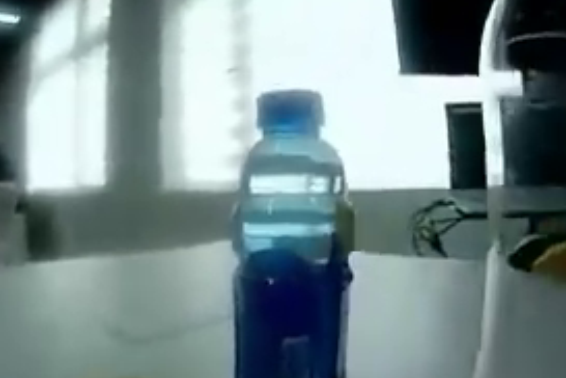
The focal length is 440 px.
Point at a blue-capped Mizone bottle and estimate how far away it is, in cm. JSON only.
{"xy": [293, 281], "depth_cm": 22.8}
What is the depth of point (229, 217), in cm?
212.6
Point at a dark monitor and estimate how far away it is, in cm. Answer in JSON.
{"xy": [455, 1], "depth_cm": 92.3}
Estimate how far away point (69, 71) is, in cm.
327.1
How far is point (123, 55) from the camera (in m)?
2.73
